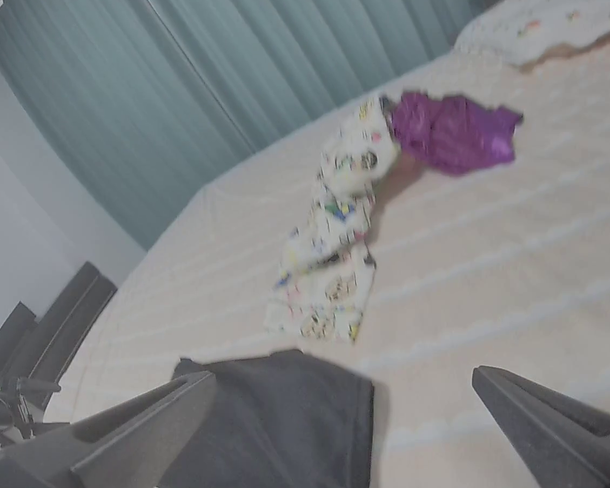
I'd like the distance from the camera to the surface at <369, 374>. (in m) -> 0.250 metres
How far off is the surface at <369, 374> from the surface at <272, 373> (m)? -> 0.099 metres
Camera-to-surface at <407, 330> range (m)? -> 0.260 metres
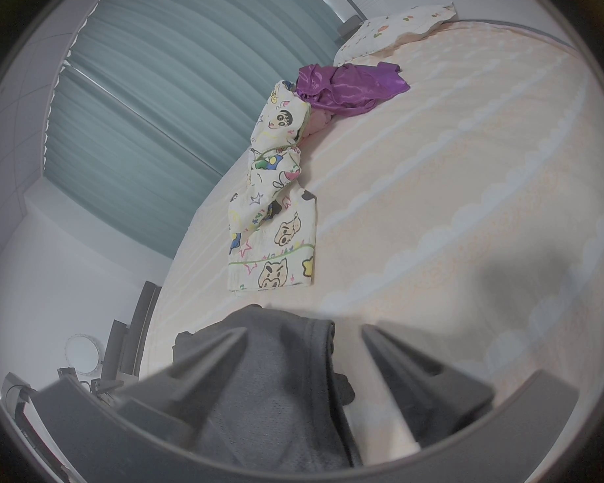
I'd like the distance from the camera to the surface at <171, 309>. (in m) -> 0.466 metres
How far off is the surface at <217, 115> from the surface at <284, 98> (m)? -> 1.321 metres
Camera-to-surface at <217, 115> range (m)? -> 1.116 metres
